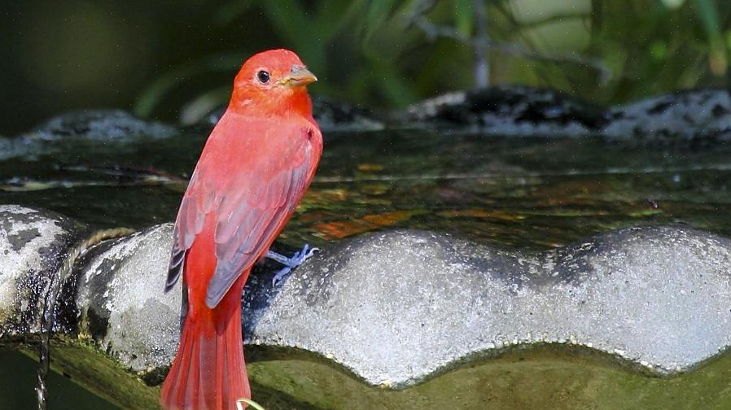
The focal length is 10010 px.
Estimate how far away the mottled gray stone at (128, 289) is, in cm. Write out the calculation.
Opposite edges: (140, 231), (140, 373)
True span ≈ 6.5 cm
Span in the image = 373 - 231 = 142 px
Distance from the camera = focal length × true span / span in the image = 10010 × 6.5 / 142 = 458.2 cm
